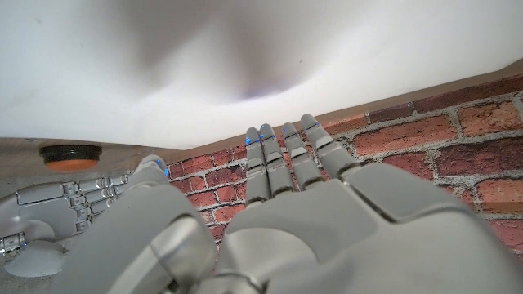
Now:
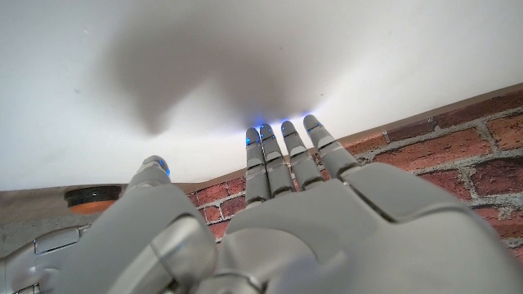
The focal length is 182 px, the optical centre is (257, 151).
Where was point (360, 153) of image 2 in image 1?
[342, 132]
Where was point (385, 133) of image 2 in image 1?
[367, 114]
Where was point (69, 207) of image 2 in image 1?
[46, 164]
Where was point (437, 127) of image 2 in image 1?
[415, 112]
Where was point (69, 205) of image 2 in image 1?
[46, 161]
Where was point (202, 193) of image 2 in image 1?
[188, 163]
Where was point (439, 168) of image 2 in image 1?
[410, 150]
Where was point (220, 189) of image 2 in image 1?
[206, 160]
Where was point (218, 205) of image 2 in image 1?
[203, 175]
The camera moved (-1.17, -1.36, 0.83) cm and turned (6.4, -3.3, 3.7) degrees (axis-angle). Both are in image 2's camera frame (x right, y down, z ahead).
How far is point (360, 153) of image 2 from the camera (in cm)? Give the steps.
Same point in image 1: (342, 132)
Lens distortion: small
With the camera's turn undone = (342, 132) rotated by (-6.4, 3.3, -3.7) degrees = (354, 146)
Parallax in y = 146 - 153 = -7 px, too small to triangulate
Depth ~ 48.2 cm
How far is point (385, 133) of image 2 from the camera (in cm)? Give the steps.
Same point in image 1: (367, 114)
Lens distortion: small
With the camera's turn undone = (367, 114) rotated by (-6.4, 3.3, -3.7) degrees = (378, 126)
Parallax in x = 378 - 385 = -7 px, too small to triangulate
Depth ~ 46.2 cm
